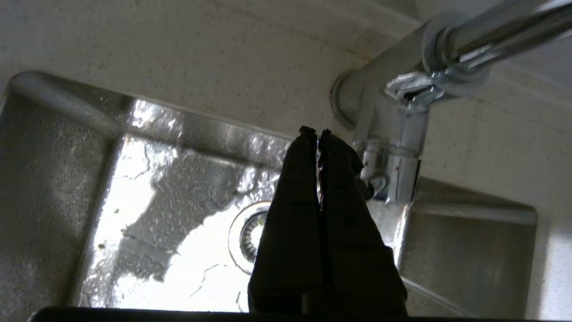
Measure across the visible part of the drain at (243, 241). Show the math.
Physical size ≈ 9.5 cm
Opposite edges: (237, 265), (253, 204)
Size in the image = √((253 − 237)² + (265 − 204)²) = 63 px
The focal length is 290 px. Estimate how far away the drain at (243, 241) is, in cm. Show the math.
Distance from the camera = focal length × physical size ÷ size in the image = 290 × 9.5 ÷ 63 = 43.7 cm
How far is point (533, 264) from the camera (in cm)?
31.3
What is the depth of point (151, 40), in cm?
21.6
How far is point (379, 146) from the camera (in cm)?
17.9
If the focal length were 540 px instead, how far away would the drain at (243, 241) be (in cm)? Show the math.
Distance from the camera = focal length × physical size ÷ size in the image = 540 × 9.5 ÷ 63 = 81.4 cm
